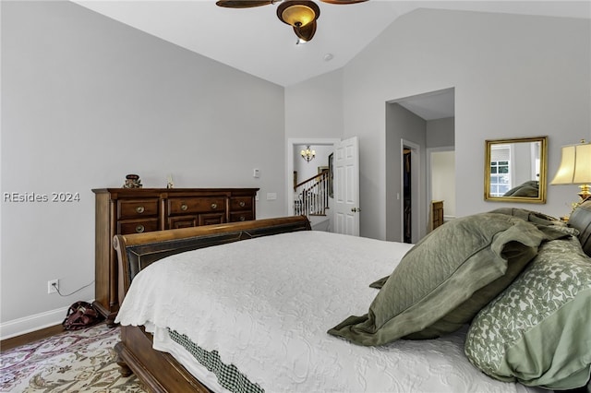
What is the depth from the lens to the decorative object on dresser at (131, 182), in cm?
284.0
